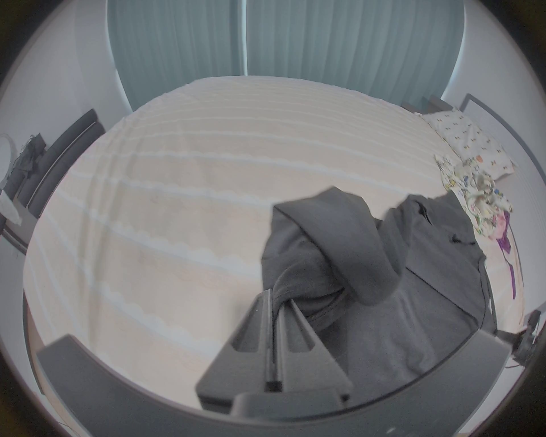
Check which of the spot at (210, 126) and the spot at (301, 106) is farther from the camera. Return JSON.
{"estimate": "spot at (301, 106)"}

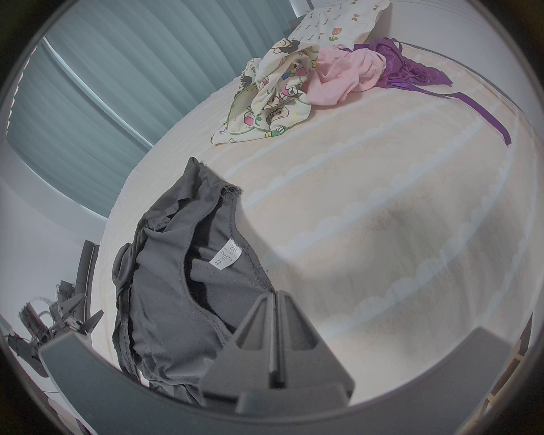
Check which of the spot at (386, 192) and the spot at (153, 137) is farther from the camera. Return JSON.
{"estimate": "spot at (153, 137)"}

